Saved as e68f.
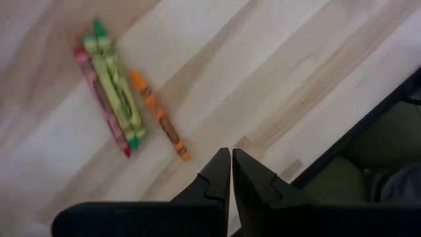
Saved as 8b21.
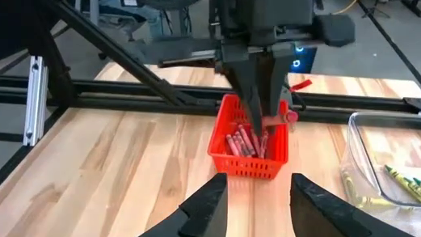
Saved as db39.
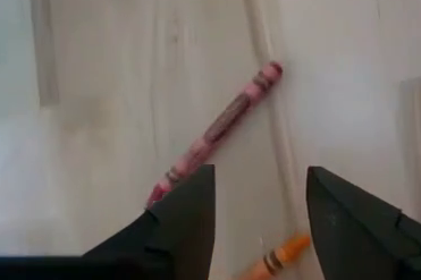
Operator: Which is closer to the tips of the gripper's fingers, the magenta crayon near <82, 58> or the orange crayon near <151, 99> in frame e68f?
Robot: the orange crayon
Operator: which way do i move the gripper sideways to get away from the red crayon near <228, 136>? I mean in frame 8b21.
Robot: right
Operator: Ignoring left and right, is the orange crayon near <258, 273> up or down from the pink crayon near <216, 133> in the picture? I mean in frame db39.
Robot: down
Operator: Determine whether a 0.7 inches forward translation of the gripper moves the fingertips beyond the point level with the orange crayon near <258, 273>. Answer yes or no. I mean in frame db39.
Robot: no
